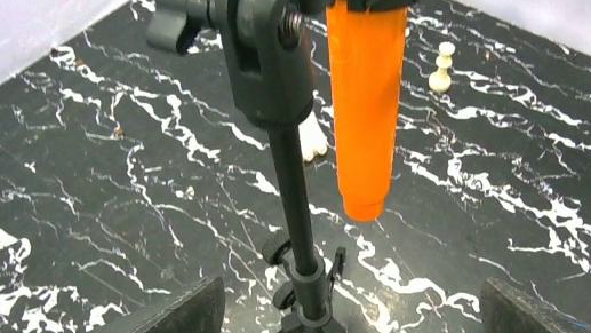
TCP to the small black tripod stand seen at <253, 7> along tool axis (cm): 2
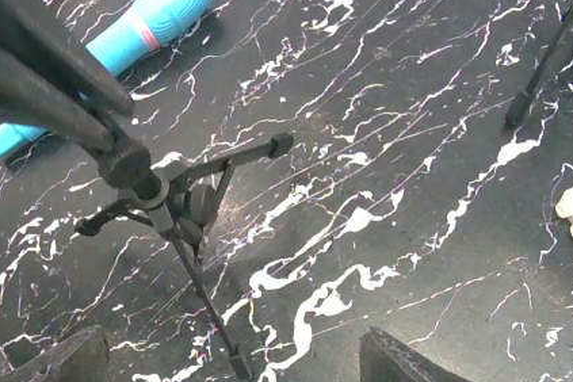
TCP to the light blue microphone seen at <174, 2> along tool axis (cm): 37
